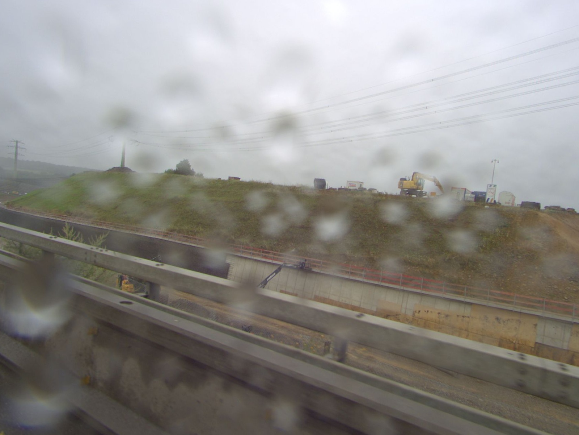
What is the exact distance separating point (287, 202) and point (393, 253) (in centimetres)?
2359

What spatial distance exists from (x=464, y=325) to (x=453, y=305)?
6.26 feet

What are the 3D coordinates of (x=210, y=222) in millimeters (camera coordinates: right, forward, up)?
(-13830, 62908, -828)

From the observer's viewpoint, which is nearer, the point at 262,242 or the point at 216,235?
the point at 262,242

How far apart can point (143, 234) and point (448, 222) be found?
49.4 metres

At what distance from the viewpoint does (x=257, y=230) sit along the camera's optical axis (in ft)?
182

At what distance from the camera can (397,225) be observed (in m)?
47.2

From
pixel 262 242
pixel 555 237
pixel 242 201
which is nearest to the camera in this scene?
pixel 555 237

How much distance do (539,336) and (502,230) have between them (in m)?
15.1

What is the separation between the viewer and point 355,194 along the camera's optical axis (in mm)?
61912

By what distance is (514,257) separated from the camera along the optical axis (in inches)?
1461

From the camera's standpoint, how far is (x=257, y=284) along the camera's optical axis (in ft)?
152

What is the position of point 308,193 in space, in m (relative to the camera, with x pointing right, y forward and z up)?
(3.59, 66.96, 4.39)

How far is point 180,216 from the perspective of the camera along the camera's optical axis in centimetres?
6946

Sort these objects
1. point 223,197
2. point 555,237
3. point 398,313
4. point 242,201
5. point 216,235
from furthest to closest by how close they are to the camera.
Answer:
point 223,197 → point 242,201 → point 216,235 → point 555,237 → point 398,313

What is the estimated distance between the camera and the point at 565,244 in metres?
37.1

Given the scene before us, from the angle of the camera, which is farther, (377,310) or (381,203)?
(381,203)

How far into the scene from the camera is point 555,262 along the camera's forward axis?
35.1 meters

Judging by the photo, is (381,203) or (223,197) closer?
(381,203)

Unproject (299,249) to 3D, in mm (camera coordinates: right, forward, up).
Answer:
(1288, 48354, -4198)

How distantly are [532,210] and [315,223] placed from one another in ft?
90.5

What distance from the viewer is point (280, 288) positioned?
145 ft

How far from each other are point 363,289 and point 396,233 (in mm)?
10774
